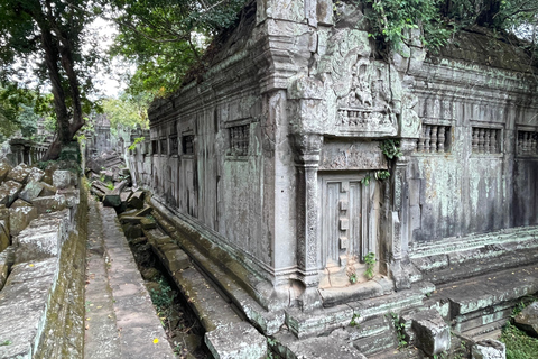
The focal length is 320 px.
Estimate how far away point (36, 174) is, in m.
4.719
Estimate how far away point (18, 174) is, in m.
4.492
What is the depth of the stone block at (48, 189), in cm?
452.5
